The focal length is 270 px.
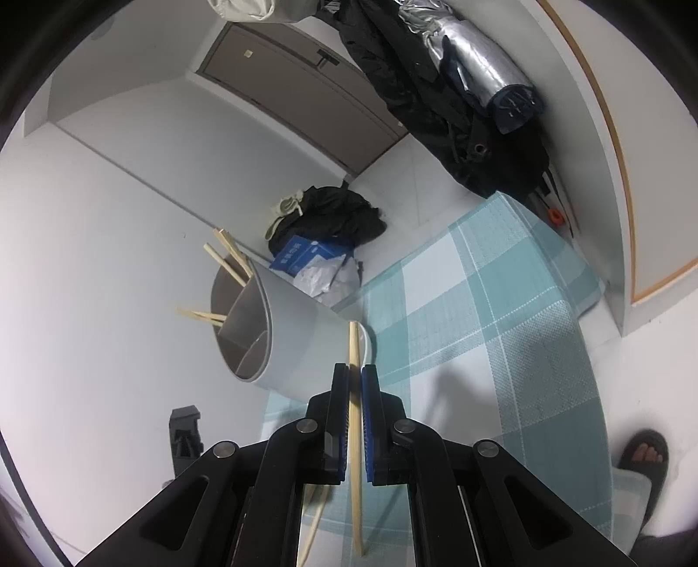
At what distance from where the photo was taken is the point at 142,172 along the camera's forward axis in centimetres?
101.7

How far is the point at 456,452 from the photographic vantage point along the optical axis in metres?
0.07

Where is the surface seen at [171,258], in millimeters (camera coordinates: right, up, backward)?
(-856, 205, -1026)

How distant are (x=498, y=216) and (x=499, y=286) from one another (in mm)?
83

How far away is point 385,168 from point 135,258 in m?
1.78

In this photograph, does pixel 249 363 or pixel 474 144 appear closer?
pixel 249 363

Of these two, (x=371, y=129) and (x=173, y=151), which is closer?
(x=173, y=151)

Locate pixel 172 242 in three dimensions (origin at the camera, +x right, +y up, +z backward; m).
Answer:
(-0.885, 0.287, -1.053)

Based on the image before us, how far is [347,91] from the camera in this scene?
1.73 meters

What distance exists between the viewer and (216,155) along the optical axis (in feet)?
4.73

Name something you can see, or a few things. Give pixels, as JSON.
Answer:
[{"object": "single chopstick", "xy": [355, 435]}]

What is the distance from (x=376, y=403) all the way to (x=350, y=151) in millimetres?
2556

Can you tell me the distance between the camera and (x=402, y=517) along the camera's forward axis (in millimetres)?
148

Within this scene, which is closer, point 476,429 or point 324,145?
point 476,429

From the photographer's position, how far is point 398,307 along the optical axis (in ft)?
0.94

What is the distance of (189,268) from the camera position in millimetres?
1080

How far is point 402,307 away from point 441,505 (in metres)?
0.24

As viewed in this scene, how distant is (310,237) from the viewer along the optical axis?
1289 mm
